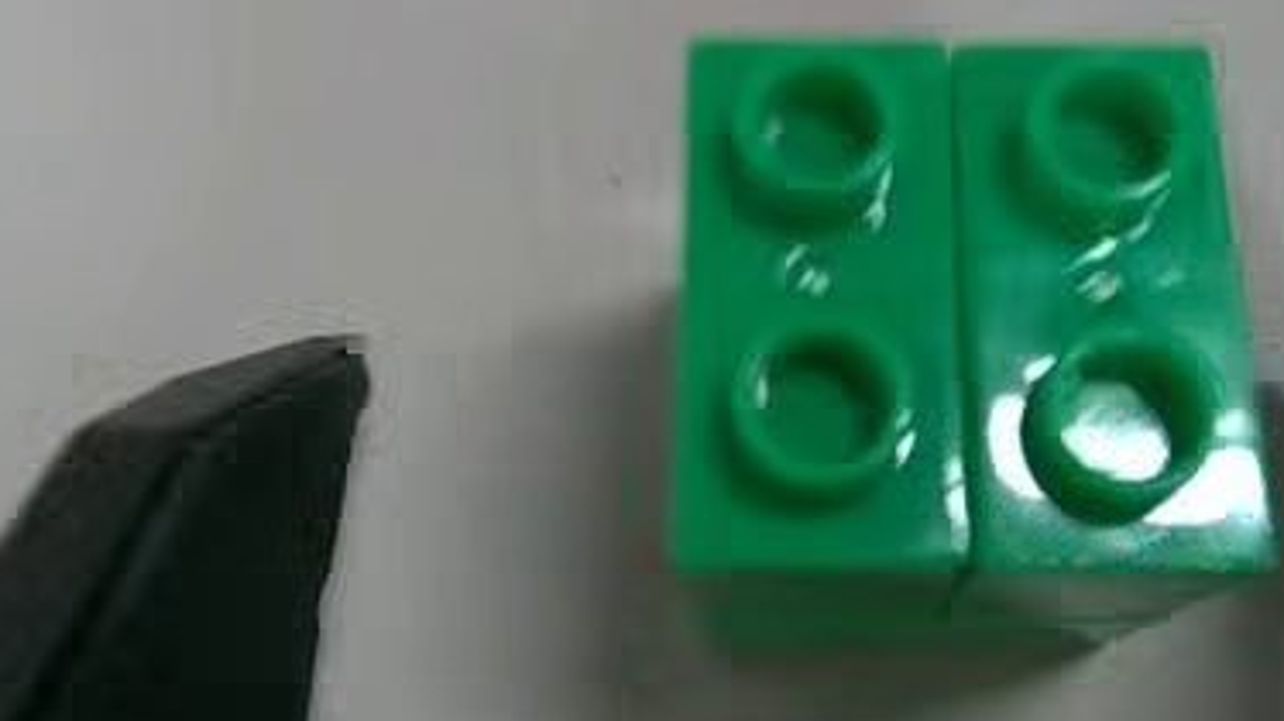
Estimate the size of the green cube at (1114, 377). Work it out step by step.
True size ~ 3.7 cm
Edges: (1114, 49), (1114, 630)
Size in the image = 630 - 49 = 581 px
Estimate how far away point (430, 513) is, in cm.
10.1
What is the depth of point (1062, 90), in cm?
8.5
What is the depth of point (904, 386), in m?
0.076
